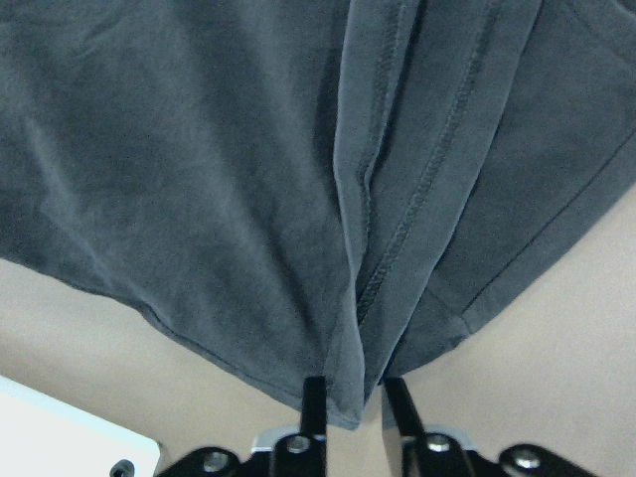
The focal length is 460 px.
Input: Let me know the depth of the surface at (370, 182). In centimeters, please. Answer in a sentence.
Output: The camera sees the surface at (370, 182) at a depth of 16.9 centimeters.
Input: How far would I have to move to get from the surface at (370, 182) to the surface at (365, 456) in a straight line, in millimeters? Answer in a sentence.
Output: In the real scene, the surface at (370, 182) and the surface at (365, 456) are separated by 117 millimeters, point to point.
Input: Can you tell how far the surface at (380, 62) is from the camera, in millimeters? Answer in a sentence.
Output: The distance from the camera to the surface at (380, 62) is 164 millimeters.
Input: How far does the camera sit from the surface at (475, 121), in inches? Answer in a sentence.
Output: Relative to the camera, the surface at (475, 121) sits at a depth of 6.7 inches.
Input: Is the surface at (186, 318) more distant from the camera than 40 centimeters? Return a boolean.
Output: False
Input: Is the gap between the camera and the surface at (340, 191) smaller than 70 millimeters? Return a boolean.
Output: False
